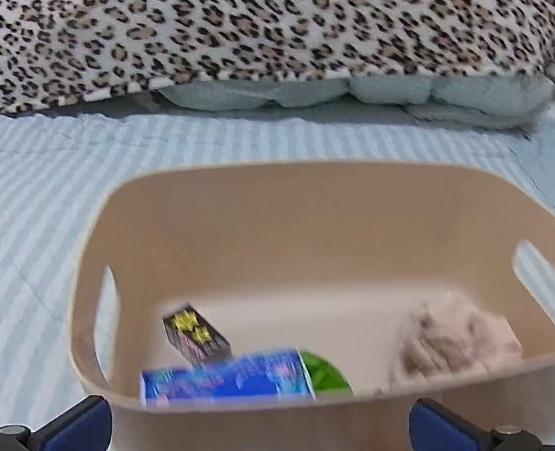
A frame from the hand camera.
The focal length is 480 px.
What distance separates point [411, 11] from the camera in cm? Roughly 64.9 cm from the viewpoint.
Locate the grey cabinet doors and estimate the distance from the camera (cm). No grey cabinet doors in view, so I can't say.
